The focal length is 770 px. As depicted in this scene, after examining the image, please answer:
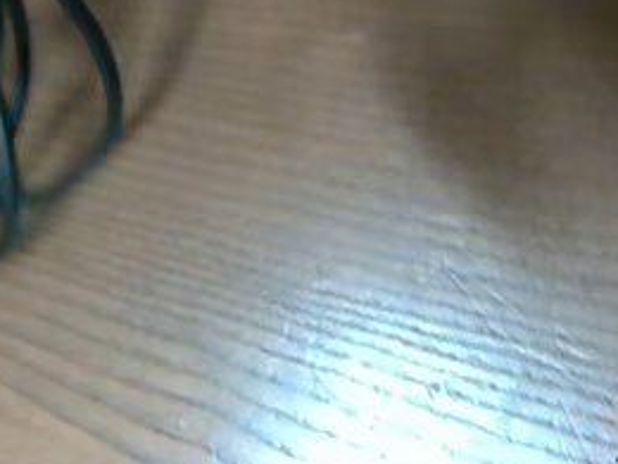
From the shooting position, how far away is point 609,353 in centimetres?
17.3

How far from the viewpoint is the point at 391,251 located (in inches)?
7.41

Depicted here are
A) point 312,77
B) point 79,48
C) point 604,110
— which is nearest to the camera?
point 604,110

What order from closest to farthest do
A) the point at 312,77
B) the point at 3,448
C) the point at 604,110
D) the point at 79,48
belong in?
the point at 604,110, the point at 312,77, the point at 79,48, the point at 3,448

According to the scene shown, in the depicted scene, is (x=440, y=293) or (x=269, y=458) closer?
(x=440, y=293)

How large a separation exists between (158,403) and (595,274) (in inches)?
4.70

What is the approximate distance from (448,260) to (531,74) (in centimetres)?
4.6

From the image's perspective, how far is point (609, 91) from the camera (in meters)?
0.168

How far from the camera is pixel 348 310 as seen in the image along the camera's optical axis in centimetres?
19.4

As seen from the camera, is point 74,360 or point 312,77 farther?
point 74,360

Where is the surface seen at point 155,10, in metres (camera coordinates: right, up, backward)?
(-0.042, 0.061, -0.206)

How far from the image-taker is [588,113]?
170 mm

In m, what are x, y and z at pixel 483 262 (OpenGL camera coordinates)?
(0.040, -0.007, -0.181)

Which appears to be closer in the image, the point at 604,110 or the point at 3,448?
the point at 604,110

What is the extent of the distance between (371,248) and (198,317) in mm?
53

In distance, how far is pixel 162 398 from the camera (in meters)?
0.216

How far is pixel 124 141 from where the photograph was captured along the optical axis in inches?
8.39

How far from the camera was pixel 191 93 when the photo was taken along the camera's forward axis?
0.670 ft

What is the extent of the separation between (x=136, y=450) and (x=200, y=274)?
0.056 meters

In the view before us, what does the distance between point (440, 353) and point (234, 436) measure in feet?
0.201

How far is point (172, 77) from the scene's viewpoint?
8.11 inches

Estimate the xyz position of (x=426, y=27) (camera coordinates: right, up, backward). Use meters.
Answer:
(0.027, 0.048, -0.180)

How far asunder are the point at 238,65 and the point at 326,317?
69 mm
